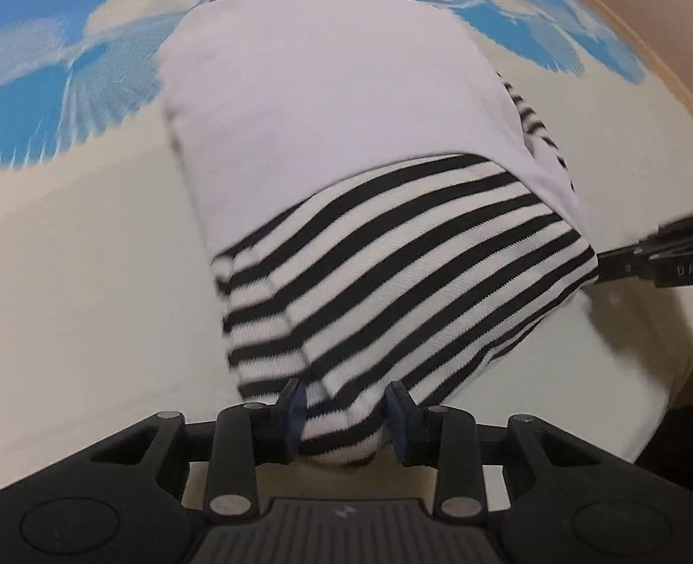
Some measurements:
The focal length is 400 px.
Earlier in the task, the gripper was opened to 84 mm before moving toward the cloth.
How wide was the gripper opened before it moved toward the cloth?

84 mm

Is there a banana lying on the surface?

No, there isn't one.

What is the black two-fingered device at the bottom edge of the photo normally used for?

It is used for gripping and picking up objects.

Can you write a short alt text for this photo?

A gripper reaches toward a bundled cloth item with plain and striped parts on a pale surface with a blue pattern.

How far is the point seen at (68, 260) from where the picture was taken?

approx. 18.3 cm

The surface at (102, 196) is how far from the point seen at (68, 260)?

approx. 4.7 cm

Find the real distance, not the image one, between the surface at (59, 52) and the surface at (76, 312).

approx. 30.1 cm

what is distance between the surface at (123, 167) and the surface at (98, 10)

approx. 29.1 cm

